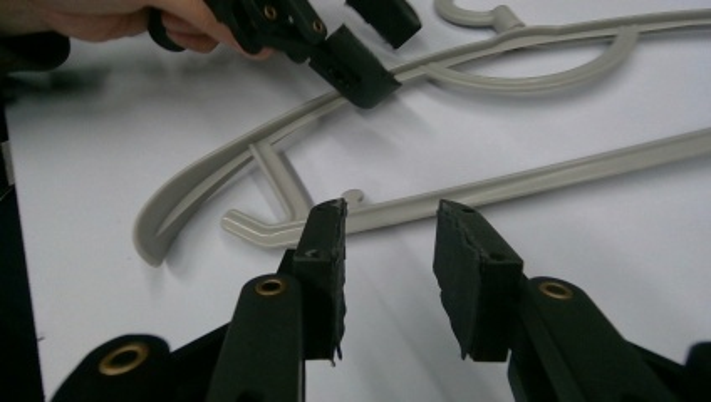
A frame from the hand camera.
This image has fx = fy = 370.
Report the depth value at the surface at [609, 317]. [inches] Digits only. 5.2
how far is the surface at [352, 56] from the surface at [609, 317] in real life
[inches] Digits only. 5.8
Depth reading at the surface at [126, 255]? [inches] Digits only. 6.9
